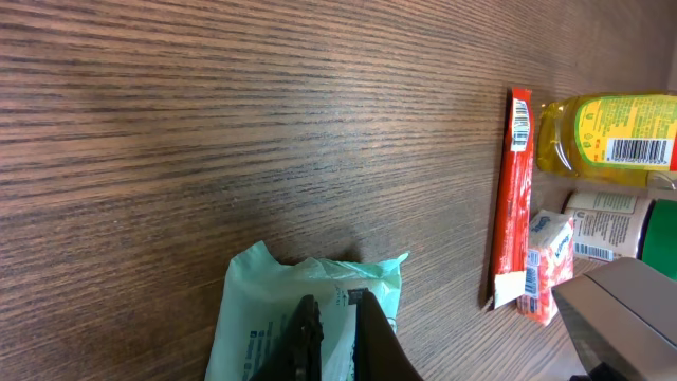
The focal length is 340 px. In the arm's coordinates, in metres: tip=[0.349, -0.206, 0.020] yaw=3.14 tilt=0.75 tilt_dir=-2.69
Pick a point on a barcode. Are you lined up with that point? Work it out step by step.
Barcode: pixel (600, 253)
Where the gripper would land if lowered straight down: (328, 307)
Error right in the picture ~ 0.307 m
Error up in the picture ~ -0.052 m (measured in the arm's xy plane; from this camera angle, the point appears above the landing spot)
Picture right, in the arm's axes = (cos(yaw), sin(yaw)) = (cos(3.14), sin(3.14)) = (-1.000, 0.002)
Picture up, in the arm's axes = (-sin(yaw), cos(yaw)) = (-0.002, -1.000)
Move = error right * picture right + error up * picture up = 0.307 * (-1.000, 0.002) + (-0.052) * (-0.002, -1.000) = (-0.307, 0.053) m
Goal = tip + move = (0.349, -0.206) + (-0.307, 0.053) = (0.042, -0.153) m
Length of the move = sqrt((-0.307)**2 + 0.053**2) = 0.312 m
Lined up (within 0.02 m)? 0.312 >= 0.02, so no
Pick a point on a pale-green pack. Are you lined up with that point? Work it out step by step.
Pale-green pack: pixel (267, 286)
Where the gripper would land if lowered straight down: (328, 307)
Error right in the picture ~ -0.013 m
Error up in the picture ~ 0.007 m
Picture right, in the arm's axes = (cos(yaw), sin(yaw)) = (cos(3.14), sin(3.14)) = (-1.000, 0.002)
Picture up, in the arm's axes = (-sin(yaw), cos(yaw)) = (-0.002, -1.000)
Move = error right * picture right + error up * picture up = -0.013 * (-1.000, 0.002) + 0.007 * (-0.002, -1.000) = (0.013, -0.007) m
Goal = tip + move = (0.349, -0.206) + (0.013, -0.007) = (0.362, -0.213) m
Length of the move = sqrt(0.013**2 + (-0.007)**2) = 0.015 m
Lined up (within 0.02 m)? 0.015 < 0.02, so yes
